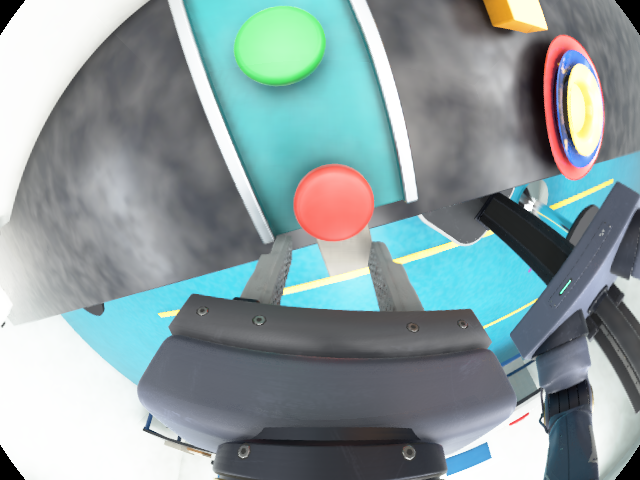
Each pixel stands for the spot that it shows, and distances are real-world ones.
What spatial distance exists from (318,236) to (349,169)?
41mm

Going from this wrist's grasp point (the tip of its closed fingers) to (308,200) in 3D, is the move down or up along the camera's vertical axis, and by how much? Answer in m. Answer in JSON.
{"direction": "up", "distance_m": 0.028}

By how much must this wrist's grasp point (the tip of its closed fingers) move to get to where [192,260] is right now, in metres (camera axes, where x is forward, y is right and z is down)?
(0.046, -0.139, 0.013)

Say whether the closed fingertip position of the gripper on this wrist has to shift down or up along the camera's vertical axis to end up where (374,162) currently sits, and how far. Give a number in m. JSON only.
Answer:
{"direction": "up", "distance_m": 0.056}

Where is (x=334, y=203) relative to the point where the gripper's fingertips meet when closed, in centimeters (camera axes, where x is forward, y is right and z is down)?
(-4.6, 0.0, -2.7)

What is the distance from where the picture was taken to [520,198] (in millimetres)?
1054

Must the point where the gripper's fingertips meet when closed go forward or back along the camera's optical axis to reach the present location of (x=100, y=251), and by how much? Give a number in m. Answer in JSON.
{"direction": "forward", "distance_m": 0.038}

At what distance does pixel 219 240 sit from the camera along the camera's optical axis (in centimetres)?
19.8

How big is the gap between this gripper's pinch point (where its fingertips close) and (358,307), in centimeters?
141.5

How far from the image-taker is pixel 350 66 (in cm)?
10.3

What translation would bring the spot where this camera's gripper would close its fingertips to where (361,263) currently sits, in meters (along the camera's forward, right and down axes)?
(0.014, 0.025, 0.011)

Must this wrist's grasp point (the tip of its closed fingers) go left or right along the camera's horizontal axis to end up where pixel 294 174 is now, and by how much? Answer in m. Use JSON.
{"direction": "left", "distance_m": 0.024}

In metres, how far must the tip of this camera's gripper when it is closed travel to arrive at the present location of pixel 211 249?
0.12

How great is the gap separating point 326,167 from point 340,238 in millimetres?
41

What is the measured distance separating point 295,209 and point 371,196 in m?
0.04

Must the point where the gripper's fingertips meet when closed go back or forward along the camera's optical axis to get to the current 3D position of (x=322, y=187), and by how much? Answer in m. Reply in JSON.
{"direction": "back", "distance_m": 0.050}

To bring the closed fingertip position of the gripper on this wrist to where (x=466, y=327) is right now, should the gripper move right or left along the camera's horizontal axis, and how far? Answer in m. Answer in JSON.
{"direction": "right", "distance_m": 0.044}

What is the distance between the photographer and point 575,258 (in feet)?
0.81

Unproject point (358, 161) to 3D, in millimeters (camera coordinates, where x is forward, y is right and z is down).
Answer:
(134, 24, -48)

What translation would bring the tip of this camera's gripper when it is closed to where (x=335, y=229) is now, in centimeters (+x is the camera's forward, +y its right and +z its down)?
(-3.8, 0.1, -1.3)
